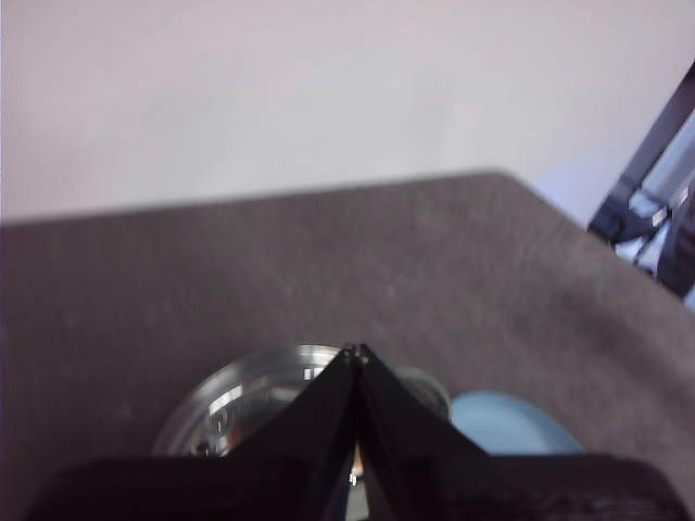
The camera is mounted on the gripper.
How far is pixel (544, 68) from me, looking through this camera? No need to be exact. Spell it out.
one hundred three centimetres

What depth would a depth sensor at the camera report for pixel (456, 317)? No need to be exact. Spell it out.
seventy-four centimetres

Which is at a greater distance from the camera, pixel (383, 331) or pixel (476, 482)?
pixel (383, 331)

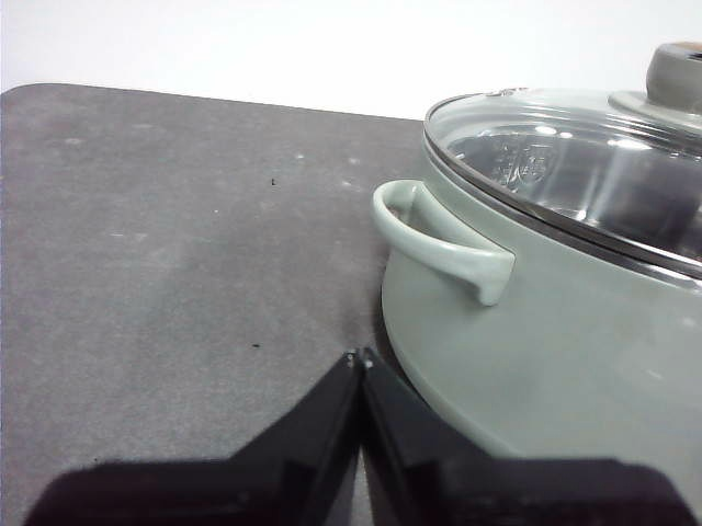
How far is pixel (162, 251) from me, looking through this camera? No need to be exact. Spell it out.
thirty-eight centimetres

What depth would a depth sensor at the camera report for pixel (64, 357)? No need to be exact. Spell it out.
twenty-eight centimetres

Which is at a greater distance from the camera, pixel (307, 130) or pixel (387, 99)?
pixel (387, 99)

